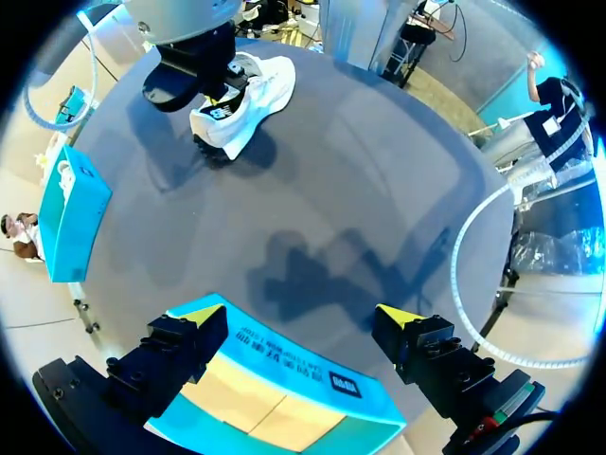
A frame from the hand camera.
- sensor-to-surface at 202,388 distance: 29 cm.
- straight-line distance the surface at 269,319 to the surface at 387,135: 43 cm.
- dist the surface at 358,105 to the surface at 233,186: 32 cm.
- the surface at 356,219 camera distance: 34 cm.
